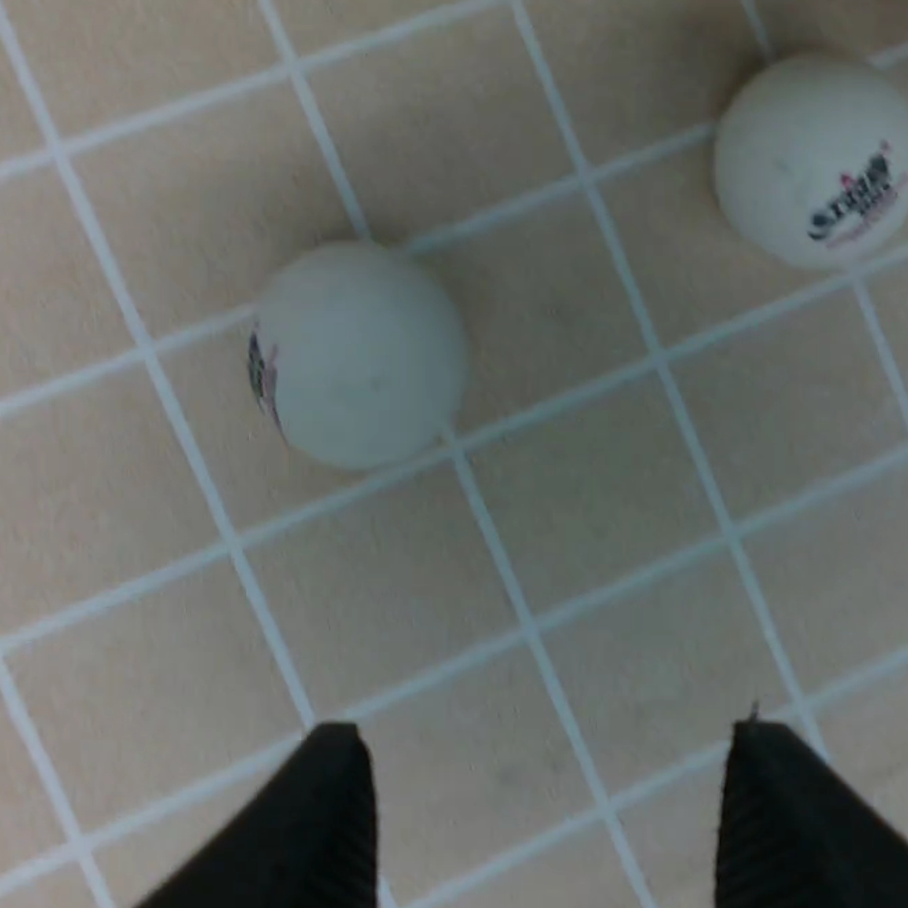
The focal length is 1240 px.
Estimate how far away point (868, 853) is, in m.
0.090
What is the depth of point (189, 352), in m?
0.242
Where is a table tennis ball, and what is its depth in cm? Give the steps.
Location: (359, 337)
Endpoints: (293, 262), (422, 447)
Span in pixels = sqrt((422 - 293)**2 + (447 - 262)**2) = 226 px
Physical span ~ 3.9 cm
Distance from the camera = focal length * physical span / span in pixels = 1240 * 3.9 / 226 = 21.4 cm
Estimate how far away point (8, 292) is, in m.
0.236
